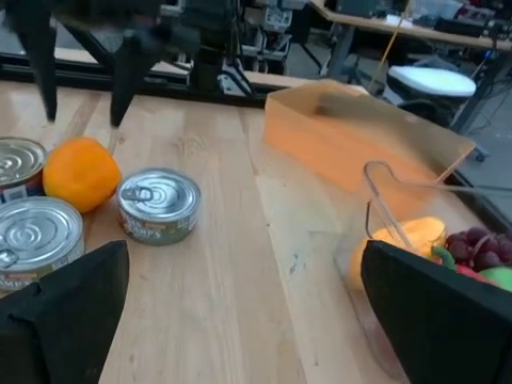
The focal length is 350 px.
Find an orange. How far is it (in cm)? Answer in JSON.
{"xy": [82, 174], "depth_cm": 32.4}
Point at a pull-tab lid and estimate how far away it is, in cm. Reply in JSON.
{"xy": [158, 192], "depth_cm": 34.9}
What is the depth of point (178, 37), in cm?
29.1
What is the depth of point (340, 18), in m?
1.873
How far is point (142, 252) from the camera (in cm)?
33.0
